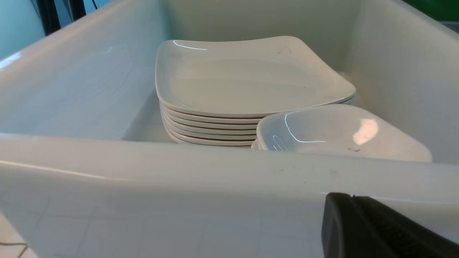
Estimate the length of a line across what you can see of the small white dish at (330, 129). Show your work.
Real size ≈ 12.5 cm
Edges: (259, 123), (408, 135)
Size in pixels = √((408 − 259)² + (135 − 123)²) = 149 px
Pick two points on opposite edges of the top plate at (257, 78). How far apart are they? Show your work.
Real size ≈ 24.3 cm
Edges: (156, 81), (338, 74)
Size in pixels = √((338 − 156)² + (81 − 74)²) = 182 px
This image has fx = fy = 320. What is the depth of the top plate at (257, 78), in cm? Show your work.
Distance = focal length × real size ÷ size in pixels = 320 × 24.3 ÷ 182 = 42.7 cm
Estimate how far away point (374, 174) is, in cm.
13.0
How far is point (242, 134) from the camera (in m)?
0.35
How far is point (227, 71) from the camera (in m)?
0.47
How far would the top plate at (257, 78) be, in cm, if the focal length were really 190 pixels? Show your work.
Distance = focal length × real size ÷ size in pixels = 190 × 24.3 ÷ 182 = 25.4 cm
